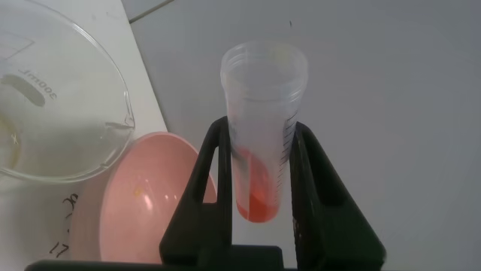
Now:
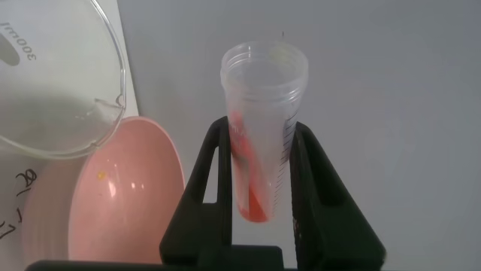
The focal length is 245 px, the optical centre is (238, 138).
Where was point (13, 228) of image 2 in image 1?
[67, 247]
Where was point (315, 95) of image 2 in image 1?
[336, 80]
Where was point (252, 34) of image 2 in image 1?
[260, 31]
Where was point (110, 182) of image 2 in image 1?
[145, 196]
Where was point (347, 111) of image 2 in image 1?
[375, 90]
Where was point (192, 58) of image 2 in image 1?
[206, 66]
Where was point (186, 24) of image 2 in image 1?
[196, 35]
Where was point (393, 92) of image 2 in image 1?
[427, 61]
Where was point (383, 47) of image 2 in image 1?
[406, 13]
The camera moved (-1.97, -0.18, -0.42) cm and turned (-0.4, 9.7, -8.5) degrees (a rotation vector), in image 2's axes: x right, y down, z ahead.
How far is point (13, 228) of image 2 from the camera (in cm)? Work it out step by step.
Match in image 1: (67, 247)
Lens distortion: small
Corrected for the turn = (67, 247) rotated by (0.4, -9.7, 8.5) degrees = (-21, 228)
Parallax in x = -21 - 13 = -34 px
Pixels from centre = -21 - 238 = -259 px
Depth = (focal length * move right - pixels from centre * move ahead) / parallax = (245 * (-1.97) - (-259) * (-0.42)) / (-34) = (-482.65 - 108.78) / (-34) = -591.43 / (-34) = 17.4 cm
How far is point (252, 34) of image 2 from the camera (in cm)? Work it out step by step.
Match in image 1: (260, 31)
Lens distortion: small
Corrected for the turn = (260, 31) rotated by (0.4, -9.7, 8.5) degrees = (234, 31)
Parallax in x = 234 - 252 = -18 px
Pixels from centre = 234 - 238 = -4 px
Depth = (focal length * move right - pixels from centre * move ahead) / parallax = (245 * (-1.97) - (-4) * (-0.42)) / (-18) = (-482.65 - 1.68) / (-18) = -484.33 / (-18) = 26.9 cm
